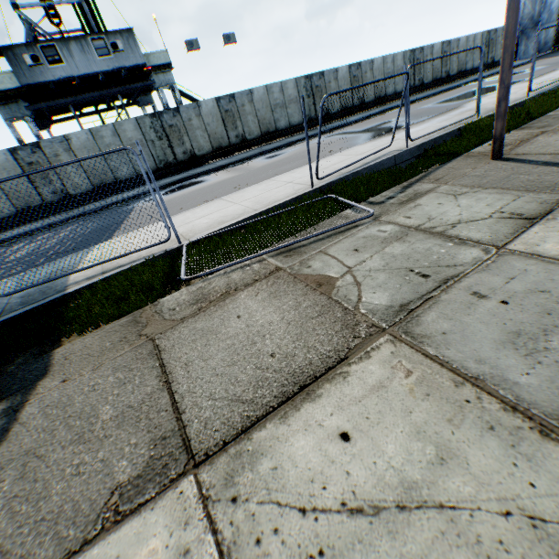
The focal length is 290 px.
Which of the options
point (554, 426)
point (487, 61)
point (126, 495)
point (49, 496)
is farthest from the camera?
point (487, 61)

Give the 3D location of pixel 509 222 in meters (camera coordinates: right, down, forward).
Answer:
(3.15, -0.78, 3.95)

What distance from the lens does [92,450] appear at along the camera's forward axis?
255 centimetres

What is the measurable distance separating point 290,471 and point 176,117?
19.8m

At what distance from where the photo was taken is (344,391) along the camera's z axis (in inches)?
95.0

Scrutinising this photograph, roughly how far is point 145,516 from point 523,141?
31.5ft

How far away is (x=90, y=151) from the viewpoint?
15.9 m

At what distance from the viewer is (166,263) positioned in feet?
19.7

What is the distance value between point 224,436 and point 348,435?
0.96m

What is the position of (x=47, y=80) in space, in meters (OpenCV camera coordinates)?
(-13.18, -11.29, 16.66)

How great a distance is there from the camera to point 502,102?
566 cm

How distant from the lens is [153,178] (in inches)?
242

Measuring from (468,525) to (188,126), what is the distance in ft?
67.2

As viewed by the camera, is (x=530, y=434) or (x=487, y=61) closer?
(x=530, y=434)

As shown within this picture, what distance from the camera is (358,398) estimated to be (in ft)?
7.63

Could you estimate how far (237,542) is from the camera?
5.75 ft

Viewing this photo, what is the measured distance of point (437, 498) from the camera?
1.68 meters

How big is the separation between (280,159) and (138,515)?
48.1 feet

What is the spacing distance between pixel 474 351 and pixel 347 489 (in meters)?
1.50

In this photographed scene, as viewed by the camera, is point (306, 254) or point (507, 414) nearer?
point (507, 414)

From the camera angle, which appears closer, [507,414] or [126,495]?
[507,414]

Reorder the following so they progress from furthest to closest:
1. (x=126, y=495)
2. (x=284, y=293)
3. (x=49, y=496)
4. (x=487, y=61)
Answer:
1. (x=487, y=61)
2. (x=284, y=293)
3. (x=49, y=496)
4. (x=126, y=495)

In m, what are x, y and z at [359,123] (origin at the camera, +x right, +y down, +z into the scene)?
(5.30, -10.35, 19.18)
